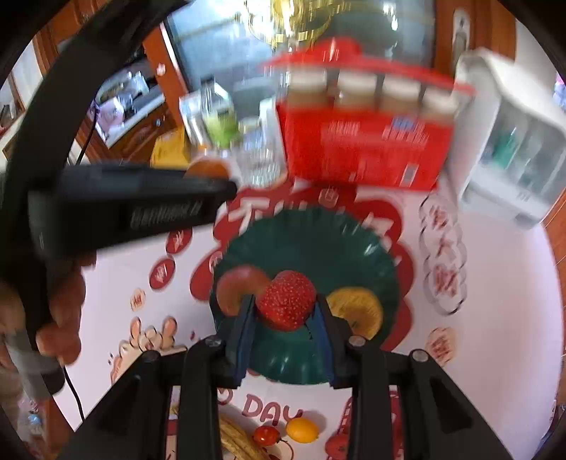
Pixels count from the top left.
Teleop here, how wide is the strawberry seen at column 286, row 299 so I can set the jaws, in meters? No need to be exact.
0.03 m
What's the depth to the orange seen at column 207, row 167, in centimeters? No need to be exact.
15 cm
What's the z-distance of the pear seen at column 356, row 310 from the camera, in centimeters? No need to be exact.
20 cm
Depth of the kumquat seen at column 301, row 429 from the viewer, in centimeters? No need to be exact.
16 cm
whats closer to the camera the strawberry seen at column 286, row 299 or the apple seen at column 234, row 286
The strawberry
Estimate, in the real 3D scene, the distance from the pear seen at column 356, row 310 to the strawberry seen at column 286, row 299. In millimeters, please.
116 mm
